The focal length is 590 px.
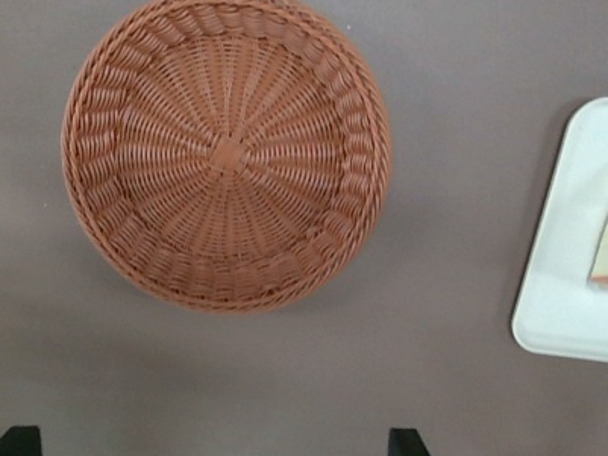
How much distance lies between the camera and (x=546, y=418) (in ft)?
2.203

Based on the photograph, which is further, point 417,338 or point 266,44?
point 417,338

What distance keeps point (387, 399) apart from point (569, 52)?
0.396 m

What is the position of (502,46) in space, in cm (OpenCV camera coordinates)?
(18.3, -16.8, 56.4)

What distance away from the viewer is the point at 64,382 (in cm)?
63.2

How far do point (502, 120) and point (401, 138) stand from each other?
9.8cm

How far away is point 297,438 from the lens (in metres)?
0.664

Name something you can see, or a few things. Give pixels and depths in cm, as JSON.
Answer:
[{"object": "basket", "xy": [226, 147], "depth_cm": 55.9}, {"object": "tray", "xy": [578, 317], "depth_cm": 63.8}]

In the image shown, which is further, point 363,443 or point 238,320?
point 363,443

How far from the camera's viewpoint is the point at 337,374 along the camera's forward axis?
645mm

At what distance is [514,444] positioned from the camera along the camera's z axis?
26.72 inches

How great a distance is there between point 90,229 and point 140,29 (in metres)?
0.183

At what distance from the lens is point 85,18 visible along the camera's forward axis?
0.536 m

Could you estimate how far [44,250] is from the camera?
59.2 cm

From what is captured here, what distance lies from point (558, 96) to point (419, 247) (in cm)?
19.4

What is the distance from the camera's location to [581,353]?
644mm

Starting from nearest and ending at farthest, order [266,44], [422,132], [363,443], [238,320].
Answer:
[266,44]
[422,132]
[238,320]
[363,443]

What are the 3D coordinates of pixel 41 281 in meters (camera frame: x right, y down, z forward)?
(-0.277, 0.056, 0.600)
